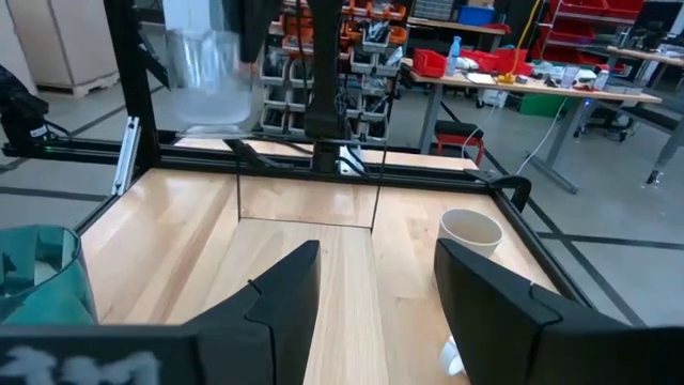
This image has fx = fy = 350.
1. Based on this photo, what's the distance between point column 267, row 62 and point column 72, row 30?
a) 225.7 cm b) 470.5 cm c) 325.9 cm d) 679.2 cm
a)
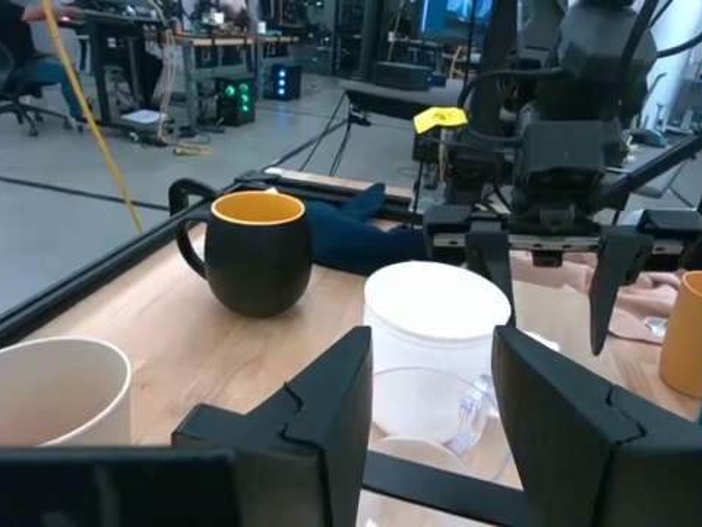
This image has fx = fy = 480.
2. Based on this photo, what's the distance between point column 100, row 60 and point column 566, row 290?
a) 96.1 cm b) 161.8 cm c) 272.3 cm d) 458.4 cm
d)
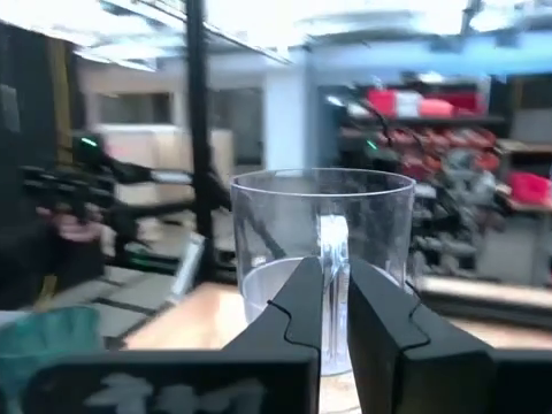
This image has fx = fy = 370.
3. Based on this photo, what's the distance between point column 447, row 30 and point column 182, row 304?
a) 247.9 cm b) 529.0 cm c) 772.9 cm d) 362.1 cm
d)
